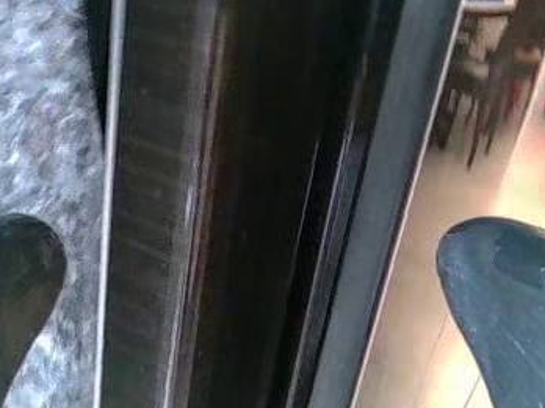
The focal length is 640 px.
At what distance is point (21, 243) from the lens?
85mm

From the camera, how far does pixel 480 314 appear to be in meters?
0.094

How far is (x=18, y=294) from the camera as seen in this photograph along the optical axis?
0.272 ft

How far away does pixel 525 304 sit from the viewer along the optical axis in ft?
0.269
